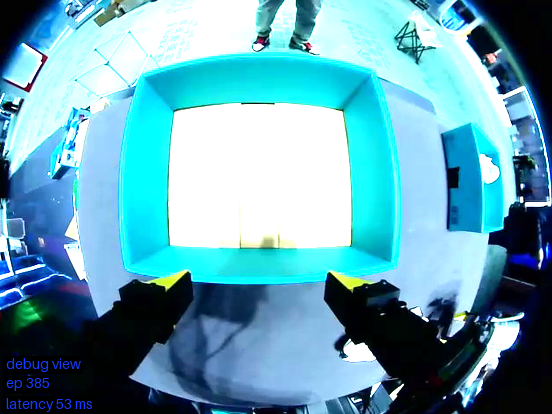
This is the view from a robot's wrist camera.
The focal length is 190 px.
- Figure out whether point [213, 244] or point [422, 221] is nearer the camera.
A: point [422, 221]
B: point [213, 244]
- B
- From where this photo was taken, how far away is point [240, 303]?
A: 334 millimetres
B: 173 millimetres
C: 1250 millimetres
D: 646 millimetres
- A
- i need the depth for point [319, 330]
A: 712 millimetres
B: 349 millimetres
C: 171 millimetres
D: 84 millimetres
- B
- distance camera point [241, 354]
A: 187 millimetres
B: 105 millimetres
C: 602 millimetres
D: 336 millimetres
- D
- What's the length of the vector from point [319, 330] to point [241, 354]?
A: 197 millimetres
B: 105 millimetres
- A
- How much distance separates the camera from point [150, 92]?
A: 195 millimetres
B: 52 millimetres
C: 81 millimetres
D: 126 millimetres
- A
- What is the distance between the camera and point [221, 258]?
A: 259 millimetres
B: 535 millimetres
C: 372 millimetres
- A
